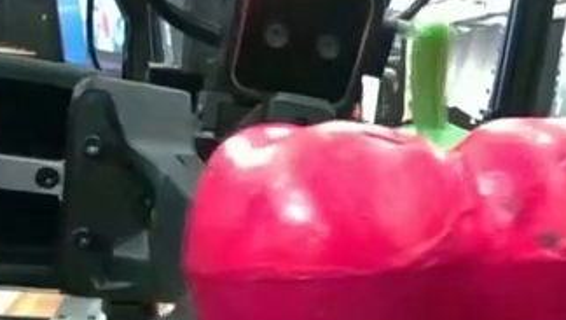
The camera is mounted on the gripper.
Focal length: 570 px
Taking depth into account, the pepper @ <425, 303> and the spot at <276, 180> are 2 centimeters apart.
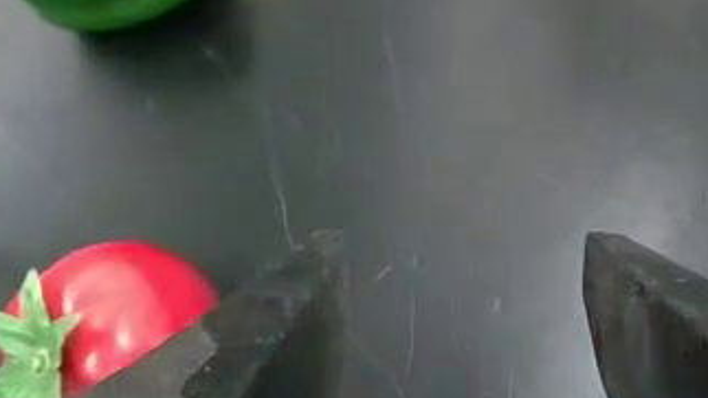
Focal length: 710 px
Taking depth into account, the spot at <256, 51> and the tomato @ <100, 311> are 13 centimeters apart.
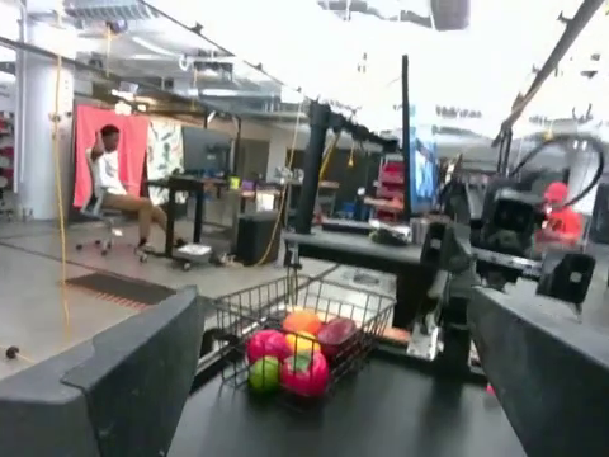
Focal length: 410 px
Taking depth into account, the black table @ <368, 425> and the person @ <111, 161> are 515 centimeters apart.
